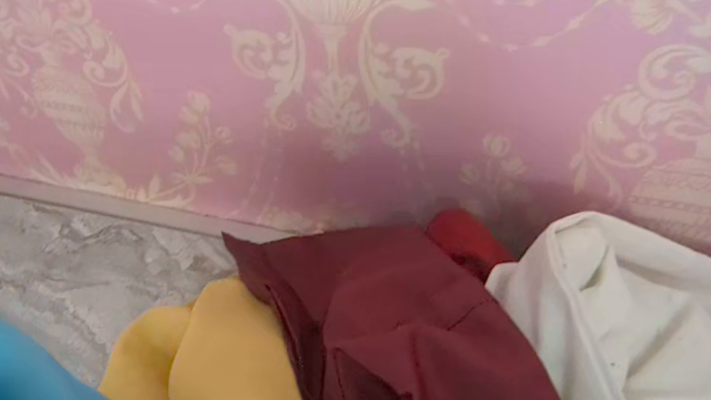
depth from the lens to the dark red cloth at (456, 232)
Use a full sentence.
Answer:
In this image, the depth of the dark red cloth at (456, 232) is roughly 49.4 cm.
